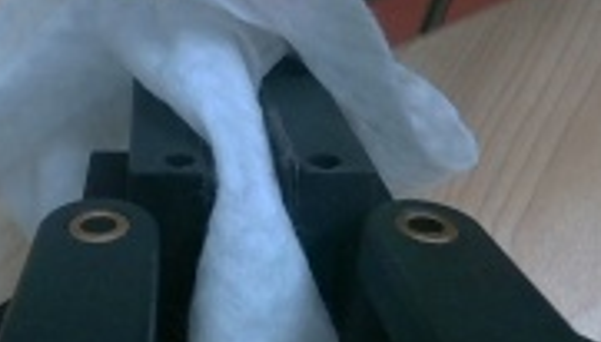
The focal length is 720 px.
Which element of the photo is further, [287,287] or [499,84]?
[499,84]

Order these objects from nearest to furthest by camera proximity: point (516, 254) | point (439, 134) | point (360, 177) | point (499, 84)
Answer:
point (360, 177)
point (439, 134)
point (516, 254)
point (499, 84)

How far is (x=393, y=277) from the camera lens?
6.9 cm

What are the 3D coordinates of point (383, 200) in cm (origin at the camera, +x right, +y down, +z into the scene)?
(0.9, 0.3, 8.3)

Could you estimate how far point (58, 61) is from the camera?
3.80 inches

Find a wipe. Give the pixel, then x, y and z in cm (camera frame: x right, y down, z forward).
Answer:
(180,4), at (-1.5, -2.1, 9.0)

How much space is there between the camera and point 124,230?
0.071 meters

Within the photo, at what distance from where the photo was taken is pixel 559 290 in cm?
16.3

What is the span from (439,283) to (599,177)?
124 mm

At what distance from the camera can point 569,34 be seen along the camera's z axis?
200 millimetres

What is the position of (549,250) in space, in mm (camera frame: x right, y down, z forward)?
(51, 16, 167)

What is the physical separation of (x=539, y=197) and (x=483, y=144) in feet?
0.053

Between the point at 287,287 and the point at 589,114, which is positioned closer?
the point at 287,287

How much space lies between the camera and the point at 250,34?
0.094 m

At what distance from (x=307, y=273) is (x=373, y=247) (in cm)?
1.1

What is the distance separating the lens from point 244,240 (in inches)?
3.07

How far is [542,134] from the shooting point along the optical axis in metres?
0.182
